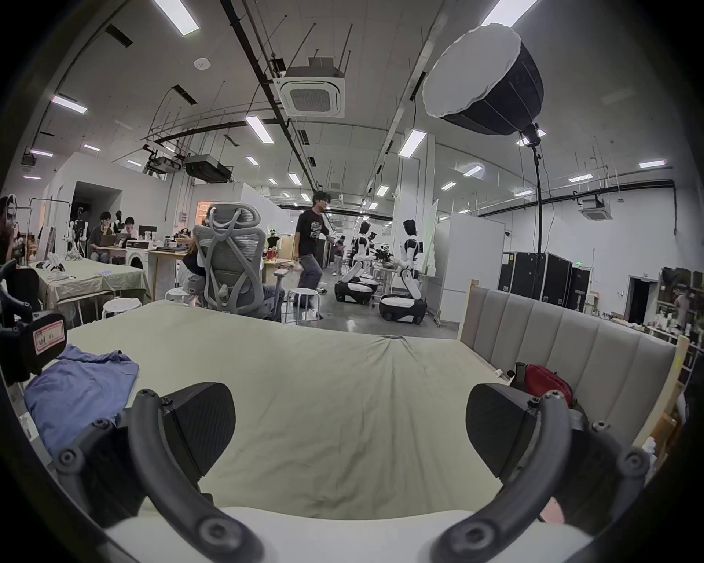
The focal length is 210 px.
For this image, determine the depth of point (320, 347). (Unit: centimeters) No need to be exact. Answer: Depth: 88 centimeters.
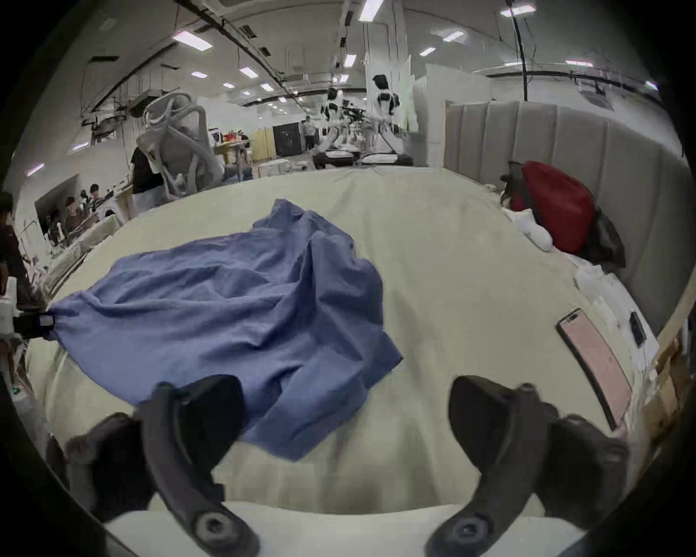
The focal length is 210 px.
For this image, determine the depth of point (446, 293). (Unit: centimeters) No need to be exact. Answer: Depth: 21 centimeters.
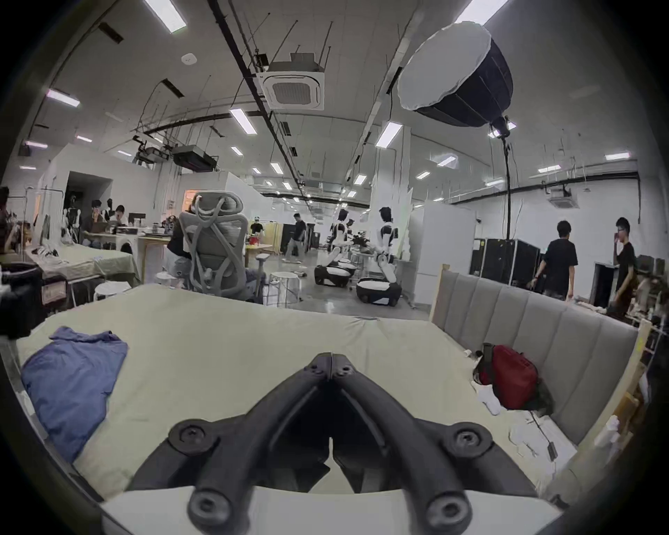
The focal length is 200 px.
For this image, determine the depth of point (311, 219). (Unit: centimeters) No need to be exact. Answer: Depth: 739 centimeters.
